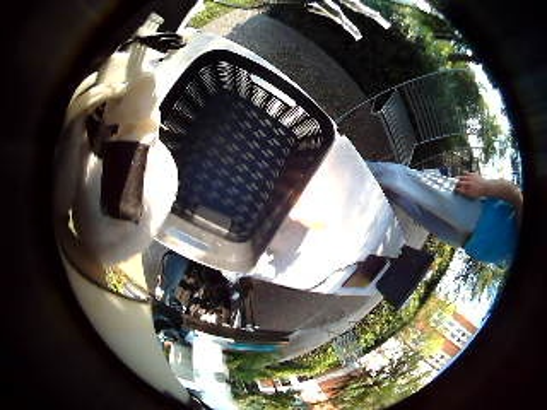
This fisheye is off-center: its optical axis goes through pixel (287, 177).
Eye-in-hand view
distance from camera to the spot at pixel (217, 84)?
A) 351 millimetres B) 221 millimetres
B)
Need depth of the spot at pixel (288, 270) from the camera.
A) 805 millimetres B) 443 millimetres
B)
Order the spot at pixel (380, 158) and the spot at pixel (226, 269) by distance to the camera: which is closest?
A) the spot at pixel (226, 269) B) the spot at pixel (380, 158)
A)
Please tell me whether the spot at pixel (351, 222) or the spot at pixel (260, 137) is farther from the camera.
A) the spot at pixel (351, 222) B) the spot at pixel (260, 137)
A)
